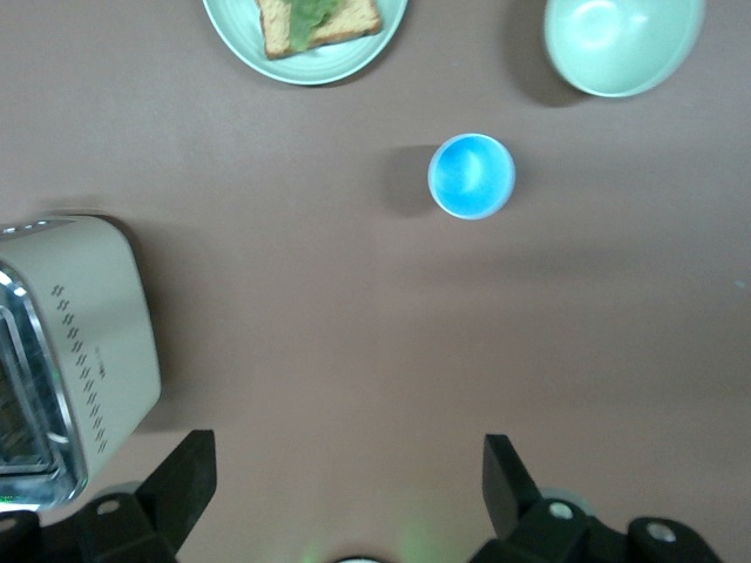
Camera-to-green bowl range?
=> ~45.0 centimetres
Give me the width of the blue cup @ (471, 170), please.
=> ~8.5 centimetres
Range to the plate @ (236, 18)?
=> ~43.8 centimetres
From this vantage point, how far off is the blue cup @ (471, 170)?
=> ~48.3 centimetres
